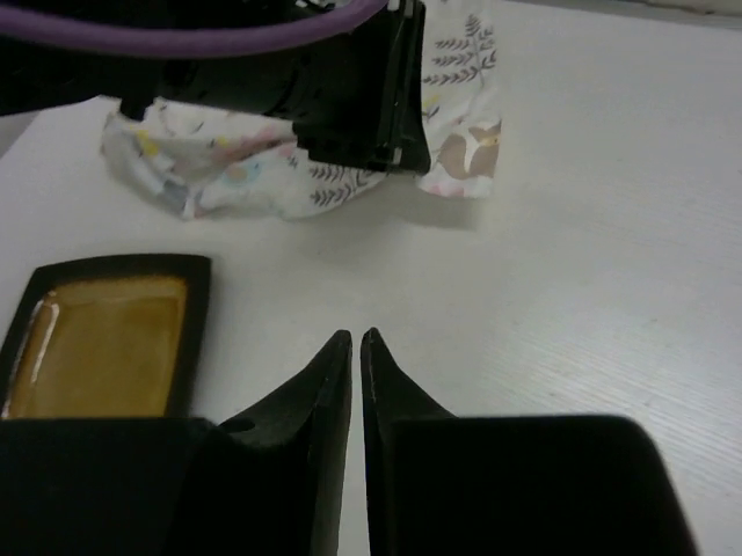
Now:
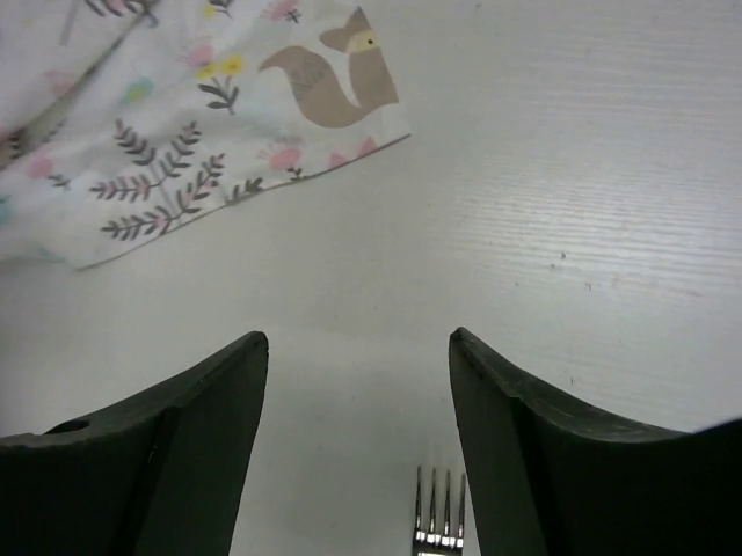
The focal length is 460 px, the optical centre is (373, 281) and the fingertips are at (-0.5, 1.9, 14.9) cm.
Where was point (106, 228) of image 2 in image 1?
[312, 196]
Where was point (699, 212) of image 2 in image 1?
out of view
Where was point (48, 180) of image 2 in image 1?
[287, 159]
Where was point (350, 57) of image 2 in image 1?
[479, 147]
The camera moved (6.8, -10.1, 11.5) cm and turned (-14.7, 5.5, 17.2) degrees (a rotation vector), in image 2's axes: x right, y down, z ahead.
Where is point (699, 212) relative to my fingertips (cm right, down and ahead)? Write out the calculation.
Same point in image 1: out of view, so can't triangulate
Estimated depth: about 19.9 cm
Right of the camera: about 14.3 cm
Down from the camera: about -3.0 cm
Offset = (right, down, depth) - fingertips = (14.3, -3.0, 19.9) - (-0.5, 1.9, 14.9) = (14.8, -4.9, 5.0) cm
If I closed now, would that point be between the fingertips? no
